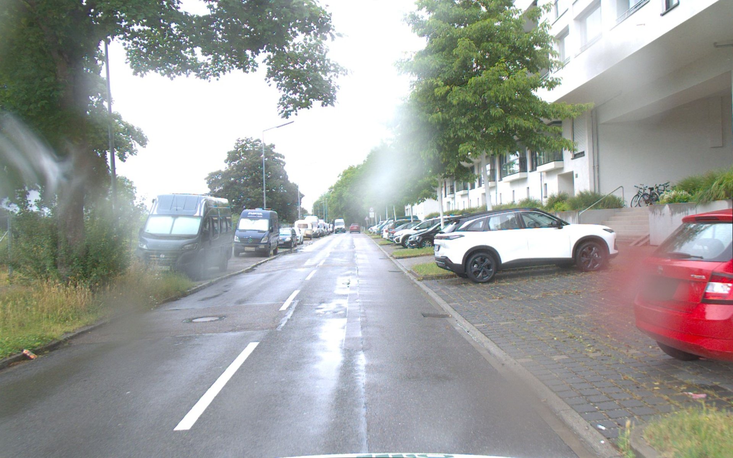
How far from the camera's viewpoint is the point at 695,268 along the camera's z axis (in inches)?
207

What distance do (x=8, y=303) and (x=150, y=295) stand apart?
311cm

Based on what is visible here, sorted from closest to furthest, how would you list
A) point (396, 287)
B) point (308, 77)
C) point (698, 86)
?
point (308, 77) → point (396, 287) → point (698, 86)

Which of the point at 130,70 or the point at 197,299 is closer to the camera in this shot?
the point at 197,299

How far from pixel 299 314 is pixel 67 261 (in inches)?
191

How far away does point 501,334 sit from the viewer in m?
8.39

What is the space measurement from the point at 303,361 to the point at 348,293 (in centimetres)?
644

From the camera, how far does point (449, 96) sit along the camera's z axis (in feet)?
54.5

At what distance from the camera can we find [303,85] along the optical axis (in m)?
14.9

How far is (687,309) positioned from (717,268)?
1.56ft

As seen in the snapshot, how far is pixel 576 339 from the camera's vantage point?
761 cm

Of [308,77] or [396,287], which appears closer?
[308,77]

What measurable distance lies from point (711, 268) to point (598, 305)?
5100 millimetres

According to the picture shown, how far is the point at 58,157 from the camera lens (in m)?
11.9

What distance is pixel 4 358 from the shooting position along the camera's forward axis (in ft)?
25.1

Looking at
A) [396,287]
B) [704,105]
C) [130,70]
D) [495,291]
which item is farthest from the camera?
[704,105]

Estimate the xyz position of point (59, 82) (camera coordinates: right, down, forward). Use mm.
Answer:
(-5854, -2548, 11527)

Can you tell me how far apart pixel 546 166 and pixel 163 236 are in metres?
25.6

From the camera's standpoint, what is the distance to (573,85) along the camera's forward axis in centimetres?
2749

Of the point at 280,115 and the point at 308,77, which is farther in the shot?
the point at 280,115

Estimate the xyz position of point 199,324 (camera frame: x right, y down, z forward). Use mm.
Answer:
(-2787, 1536, 9947)

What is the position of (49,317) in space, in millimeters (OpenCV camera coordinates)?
(-5388, 1465, 10272)

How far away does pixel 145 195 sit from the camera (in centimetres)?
1253
